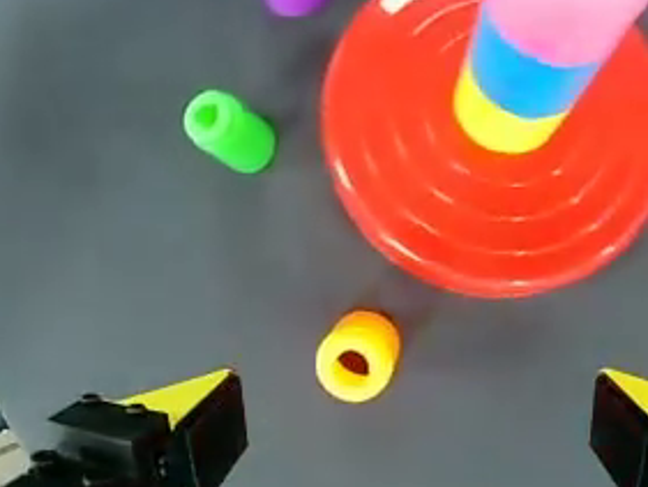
### Distance of point (287,347) relative to point (132,10) (mm)?
223 mm.

### Camera-to-point (446,405) range (mm)?
216 mm.

### how far between point (446,405) and point (98,185)
Give it in mm.
224 mm.

### Could you work out the distance between point (192,10) and point (123,15) (mm)?
54 mm.

### From where this photo was taken, how far away is point (192,10) (mm)?
259 mm.

### What's the depth of point (176,75) in this frame (mm)?
258 mm.

### What's the distance from my viewpoint to point (98,185) (mm)?
265 mm.

### Find the distance between point (132,10) and the camera. Give it in mm.
269 mm.

